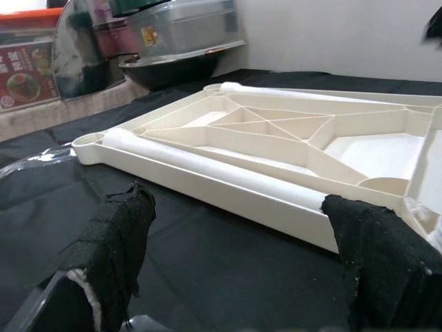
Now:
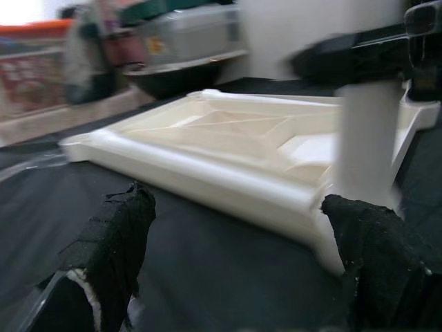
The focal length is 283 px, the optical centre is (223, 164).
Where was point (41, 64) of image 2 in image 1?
[31, 56]
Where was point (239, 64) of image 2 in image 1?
[236, 55]
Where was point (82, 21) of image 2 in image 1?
[73, 10]
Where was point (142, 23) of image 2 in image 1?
[136, 13]
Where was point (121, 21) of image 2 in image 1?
[113, 11]
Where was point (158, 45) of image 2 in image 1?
[153, 36]
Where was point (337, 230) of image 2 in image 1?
on the gripper
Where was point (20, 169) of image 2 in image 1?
[16, 167]
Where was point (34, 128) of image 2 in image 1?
[25, 122]
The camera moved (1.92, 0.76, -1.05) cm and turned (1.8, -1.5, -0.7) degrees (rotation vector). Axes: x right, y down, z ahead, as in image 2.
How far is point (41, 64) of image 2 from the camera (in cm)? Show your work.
Same point in image 1: (31, 56)
Lens distortion: small
With the camera's turn undone = (31, 56) rotated by (-1.8, 1.5, 0.7) degrees = (45, 66)
Parallax in x = 45 − 41 = 4 px, too small to triangulate
Depth ≈ 91.3 cm
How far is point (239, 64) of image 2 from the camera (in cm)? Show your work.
Same point in image 1: (236, 55)
Lens distortion: small
With the camera's turn undone = (236, 55) rotated by (-1.8, 1.5, 0.7) degrees = (245, 65)
Parallax in x = 245 − 239 = 6 px, too small to triangulate
Depth ≈ 95.0 cm
